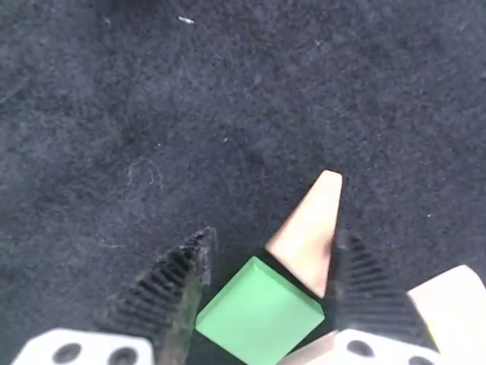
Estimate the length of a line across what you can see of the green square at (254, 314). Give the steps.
Actual size: about 3.4 cm
Edge pixels: (225, 286), (292, 349)
Size in the image = sqrt((292 - 225)^2 + (349 - 286)^2) = 92 px
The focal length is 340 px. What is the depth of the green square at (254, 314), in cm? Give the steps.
Depth = focal length * actual size / size in the image = 340 * 3.4 / 92 = 12.6 cm
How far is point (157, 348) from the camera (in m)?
0.08
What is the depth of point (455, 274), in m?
0.14
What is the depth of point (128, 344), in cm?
7.4
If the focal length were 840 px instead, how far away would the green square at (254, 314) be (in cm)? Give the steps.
Depth = focal length * actual size / size in the image = 840 * 3.4 / 92 = 31.0 cm
